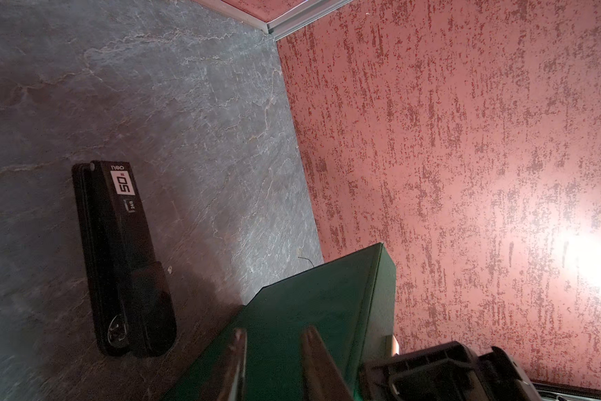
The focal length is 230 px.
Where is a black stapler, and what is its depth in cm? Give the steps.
Position in the image: (123, 259)
Edge pixels: (85, 264), (154, 254)
Size in pixels = sqrt((154 - 85)**2 + (264 - 254)**2) = 70 px
Real size ~ 5.7 cm
Depth = focal length * real size / size in pixels = 230 * 5.7 / 70 = 18.7 cm
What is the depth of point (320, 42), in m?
0.56
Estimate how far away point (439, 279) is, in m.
0.65
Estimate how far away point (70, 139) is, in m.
0.19
